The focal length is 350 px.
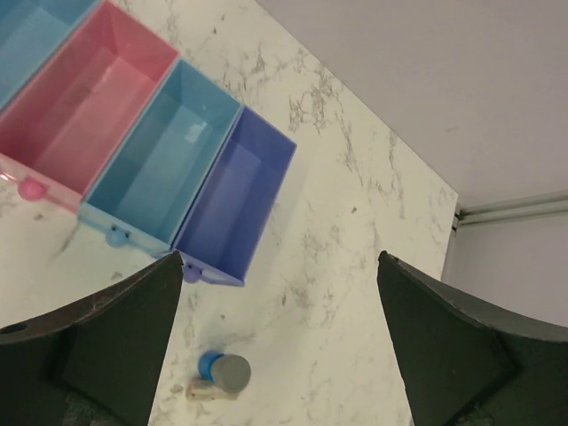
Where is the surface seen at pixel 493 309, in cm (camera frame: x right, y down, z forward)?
(5.3, 2.4, 8.6)

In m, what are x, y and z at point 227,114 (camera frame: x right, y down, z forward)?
(-0.059, -0.106, 0.371)

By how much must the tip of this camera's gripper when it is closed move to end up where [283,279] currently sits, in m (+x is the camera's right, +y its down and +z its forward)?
(0.003, 0.060, 0.281)

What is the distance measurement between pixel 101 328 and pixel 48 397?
0.065 feet

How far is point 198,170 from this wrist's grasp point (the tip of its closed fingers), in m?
0.23

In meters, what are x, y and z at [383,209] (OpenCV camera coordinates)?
(0.160, -0.008, 0.548)

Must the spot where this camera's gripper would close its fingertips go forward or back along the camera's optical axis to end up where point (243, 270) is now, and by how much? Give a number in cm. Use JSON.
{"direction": "forward", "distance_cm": 18.0}

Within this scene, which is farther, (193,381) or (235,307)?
(235,307)

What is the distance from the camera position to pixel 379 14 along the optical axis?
16.90 inches

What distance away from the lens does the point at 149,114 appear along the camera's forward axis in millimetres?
370

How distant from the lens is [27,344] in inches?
2.39

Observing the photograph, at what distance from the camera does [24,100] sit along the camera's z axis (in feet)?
0.85

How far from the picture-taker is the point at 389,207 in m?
0.56

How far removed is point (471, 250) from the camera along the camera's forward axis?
25.86 inches

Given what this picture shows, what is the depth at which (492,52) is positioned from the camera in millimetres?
416

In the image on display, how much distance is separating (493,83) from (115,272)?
1.660ft

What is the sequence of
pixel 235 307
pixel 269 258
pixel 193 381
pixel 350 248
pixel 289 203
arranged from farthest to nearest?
pixel 350 248 > pixel 289 203 > pixel 269 258 > pixel 235 307 > pixel 193 381

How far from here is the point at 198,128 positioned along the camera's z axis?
397 millimetres

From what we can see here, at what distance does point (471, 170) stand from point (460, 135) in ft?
0.30

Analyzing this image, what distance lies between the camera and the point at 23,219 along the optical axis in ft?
0.98

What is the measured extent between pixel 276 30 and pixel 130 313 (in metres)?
0.48

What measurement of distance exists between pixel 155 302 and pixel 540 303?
0.60 m

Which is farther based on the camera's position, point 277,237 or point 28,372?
point 277,237

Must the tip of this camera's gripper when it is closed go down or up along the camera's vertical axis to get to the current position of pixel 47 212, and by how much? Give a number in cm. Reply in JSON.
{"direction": "up", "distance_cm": 2.2}

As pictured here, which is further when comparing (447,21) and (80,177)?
(447,21)

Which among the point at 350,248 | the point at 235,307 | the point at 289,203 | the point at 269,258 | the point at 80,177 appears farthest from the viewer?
the point at 350,248

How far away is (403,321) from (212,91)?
30.4cm
